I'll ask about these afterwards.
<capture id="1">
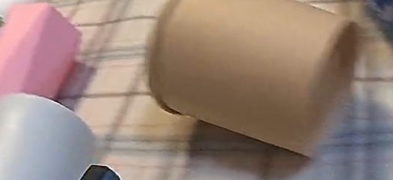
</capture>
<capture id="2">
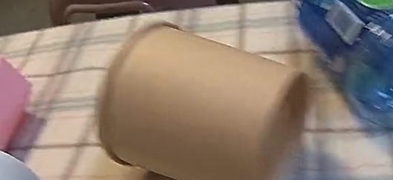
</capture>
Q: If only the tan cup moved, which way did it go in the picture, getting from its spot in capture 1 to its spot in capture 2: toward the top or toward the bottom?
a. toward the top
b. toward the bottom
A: b. toward the bottom
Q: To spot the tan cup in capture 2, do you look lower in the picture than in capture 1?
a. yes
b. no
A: a. yes
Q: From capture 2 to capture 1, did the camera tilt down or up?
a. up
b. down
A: b. down
